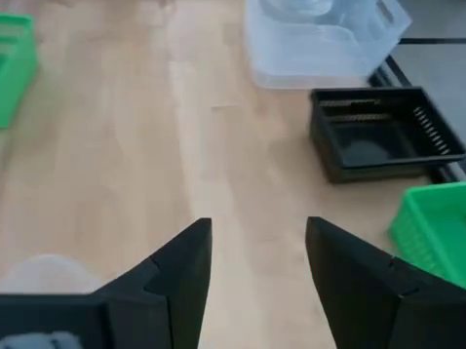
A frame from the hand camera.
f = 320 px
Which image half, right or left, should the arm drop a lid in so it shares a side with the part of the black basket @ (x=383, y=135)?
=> Right.
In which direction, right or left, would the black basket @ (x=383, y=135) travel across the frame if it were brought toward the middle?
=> Left.
